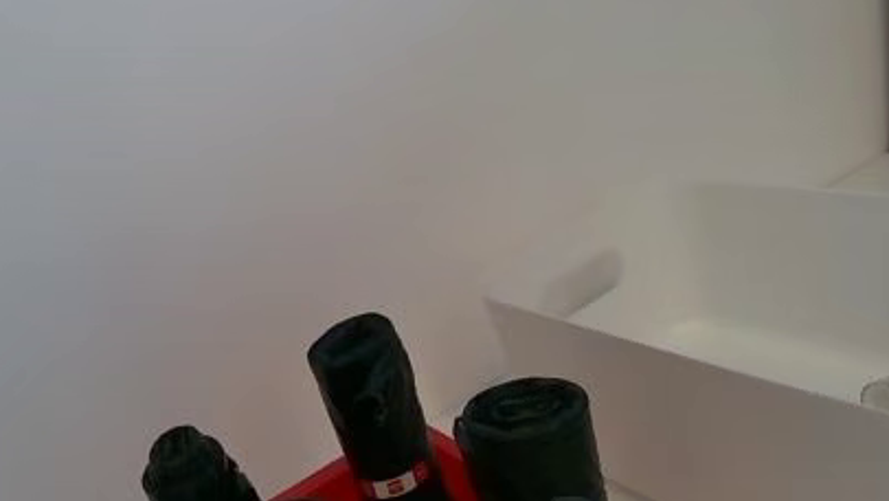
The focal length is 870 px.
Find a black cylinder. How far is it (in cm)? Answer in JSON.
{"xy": [358, 361], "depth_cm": 39.4}
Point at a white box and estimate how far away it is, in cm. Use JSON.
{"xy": [723, 317], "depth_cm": 60.8}
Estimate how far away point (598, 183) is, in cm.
67.6
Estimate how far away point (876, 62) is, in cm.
82.2
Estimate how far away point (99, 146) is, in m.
0.487
